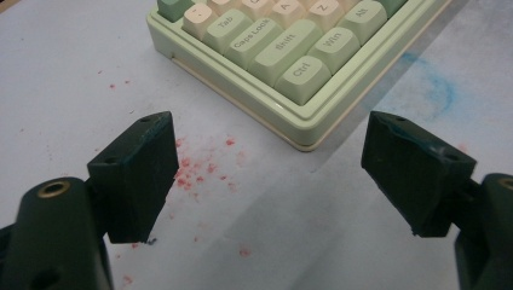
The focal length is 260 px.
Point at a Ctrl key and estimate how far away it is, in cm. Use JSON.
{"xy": [306, 75], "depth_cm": 12.0}
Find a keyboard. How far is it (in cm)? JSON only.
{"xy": [293, 57], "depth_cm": 13.0}
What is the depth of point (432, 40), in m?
0.150
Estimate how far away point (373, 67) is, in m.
0.129
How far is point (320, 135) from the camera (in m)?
0.129
